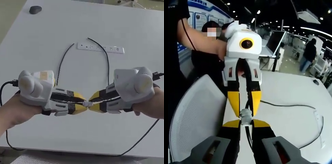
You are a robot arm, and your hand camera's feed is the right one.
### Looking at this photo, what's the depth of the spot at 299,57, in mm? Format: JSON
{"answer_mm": 3240}

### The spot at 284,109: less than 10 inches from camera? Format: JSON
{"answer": false}

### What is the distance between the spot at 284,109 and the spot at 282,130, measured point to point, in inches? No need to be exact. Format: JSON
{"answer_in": 5}

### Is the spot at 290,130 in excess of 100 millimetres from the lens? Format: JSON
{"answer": true}

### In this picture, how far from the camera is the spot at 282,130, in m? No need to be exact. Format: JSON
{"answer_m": 0.26}

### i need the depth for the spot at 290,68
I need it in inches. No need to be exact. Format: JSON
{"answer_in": 103}

